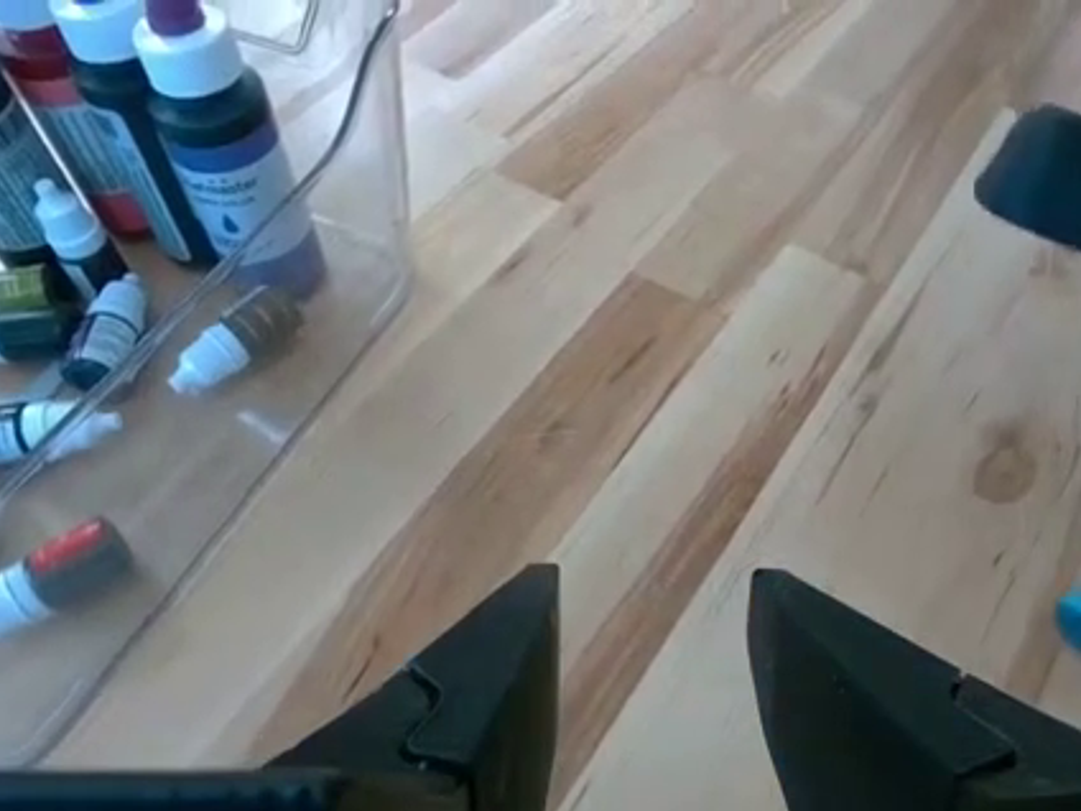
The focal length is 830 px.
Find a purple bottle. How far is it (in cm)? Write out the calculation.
Position in the image: (210, 103)
Edge pixels: (176, 167), (276, 131)
Size in pixels = √((276 - 176)² + (167 - 131)²) = 106 px
Real size ≈ 3.2 cm
Depth = focal length × real size / size in pixels = 830 × 3.2 / 106 = 25.1 cm
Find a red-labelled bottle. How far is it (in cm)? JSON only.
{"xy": [21, 36], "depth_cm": 25.4}
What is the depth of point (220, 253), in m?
0.286
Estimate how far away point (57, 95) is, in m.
0.268
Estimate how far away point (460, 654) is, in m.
0.077
